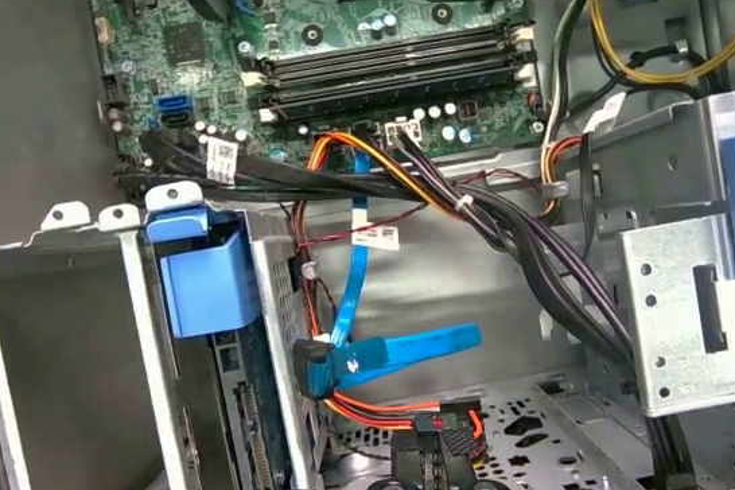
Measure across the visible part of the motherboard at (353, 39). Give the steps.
Actual span: about 23.9 cm
Edges: (98, 42), (530, 38)
Span in pixels = sqrt((530 - 98)^2 + (42 - 38)^2) = 432 px
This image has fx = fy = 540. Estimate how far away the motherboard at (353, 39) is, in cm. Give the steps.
Distance = focal length * actual span / span in pixels = 540 * 23.9 / 432 = 29.9 cm
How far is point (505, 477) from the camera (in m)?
0.232
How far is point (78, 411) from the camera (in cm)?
22.1
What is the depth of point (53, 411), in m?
0.204
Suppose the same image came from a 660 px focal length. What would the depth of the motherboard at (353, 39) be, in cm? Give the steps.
Distance = focal length * actual span / span in pixels = 660 * 23.9 / 432 = 36.5 cm
